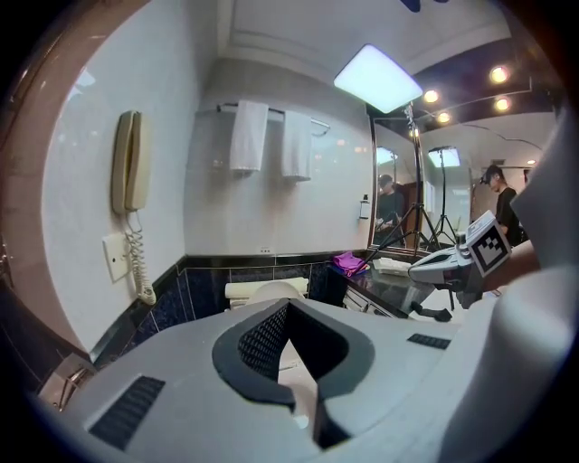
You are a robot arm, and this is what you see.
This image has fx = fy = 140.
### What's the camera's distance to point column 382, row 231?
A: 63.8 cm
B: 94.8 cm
B: 94.8 cm

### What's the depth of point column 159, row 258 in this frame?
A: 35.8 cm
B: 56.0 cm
A: 35.8 cm

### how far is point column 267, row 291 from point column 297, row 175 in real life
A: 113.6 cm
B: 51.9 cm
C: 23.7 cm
B: 51.9 cm

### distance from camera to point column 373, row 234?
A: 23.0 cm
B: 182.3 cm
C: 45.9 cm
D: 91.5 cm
D: 91.5 cm

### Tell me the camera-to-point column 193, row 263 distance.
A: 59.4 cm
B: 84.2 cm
A: 59.4 cm

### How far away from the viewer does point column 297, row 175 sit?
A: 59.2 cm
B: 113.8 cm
A: 59.2 cm

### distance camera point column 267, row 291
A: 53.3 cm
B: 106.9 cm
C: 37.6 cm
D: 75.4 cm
A: 53.3 cm

